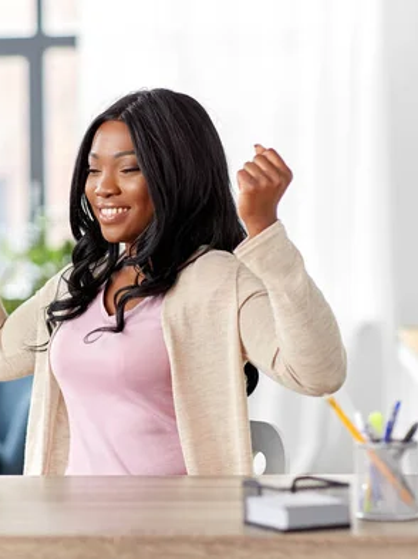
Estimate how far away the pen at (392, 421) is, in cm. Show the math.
Opposite edges: (397, 400), (386, 442)
Physical size across the line of sight: about 5.4 cm
Size in pixels = sqrt((397 - 386)^2 + (442 - 400)^2) = 43 px
Focal length: about 1390 px
Distance from the camera = focal length * physical size / size in pixels = 1390 * 5.4 / 43 = 174.6 cm
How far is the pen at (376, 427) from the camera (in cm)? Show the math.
Opposite edges: (374, 411), (379, 441)
Physical size across the line of sight: about 3.8 cm
Size in pixels = sqrt((379 - 374)^2 + (441 - 411)^2) = 30 px
Distance from the camera = focal length * physical size / size in pixels = 1390 * 3.8 / 30 = 176.1 cm
